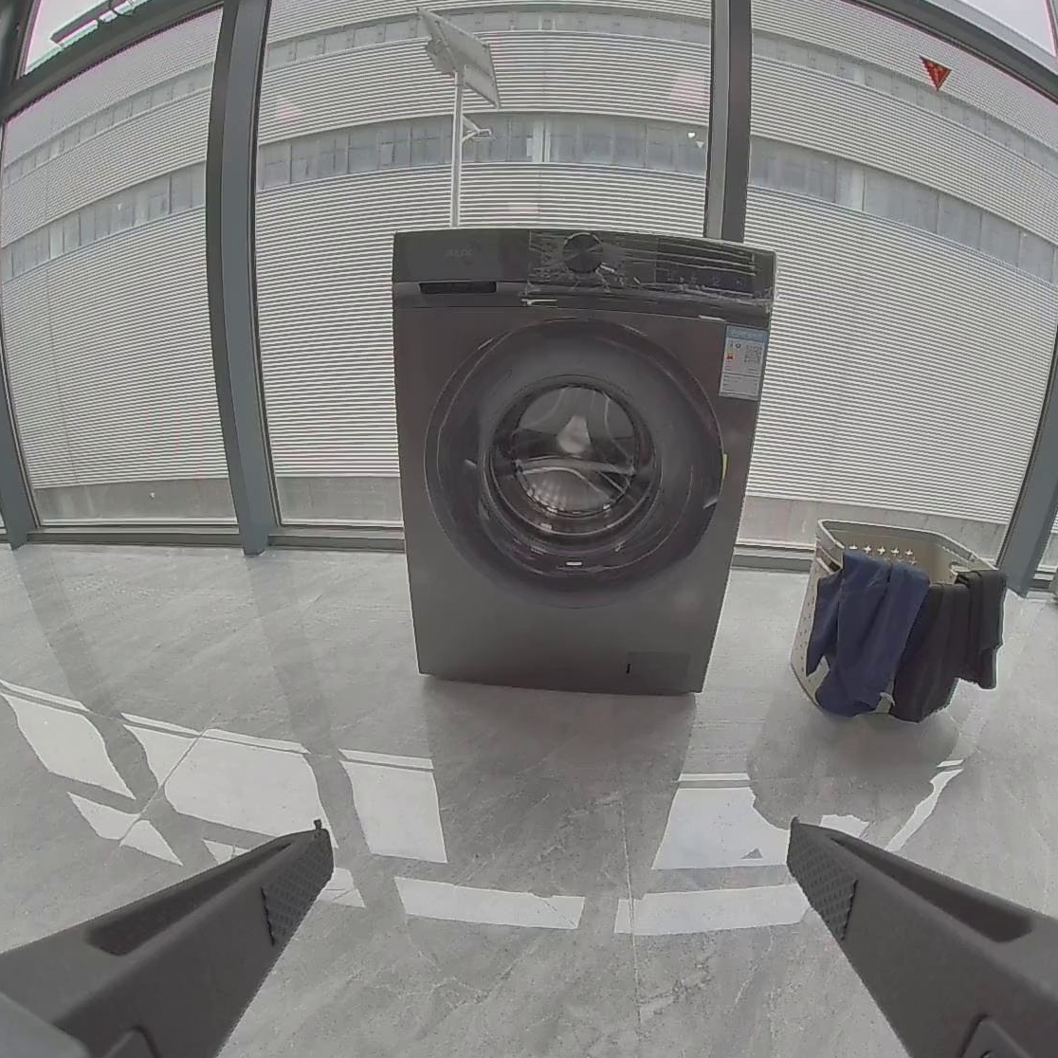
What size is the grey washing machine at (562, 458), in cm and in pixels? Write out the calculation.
Physical size ≈ 57.6 cm
Endpoints: (399, 449), (747, 470)
Size in the image = sqrt((747 - 399)^2 + (470 - 449)^2) = 349 px
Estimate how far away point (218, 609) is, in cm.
123.5
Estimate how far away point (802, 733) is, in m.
0.892
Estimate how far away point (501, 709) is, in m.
0.946
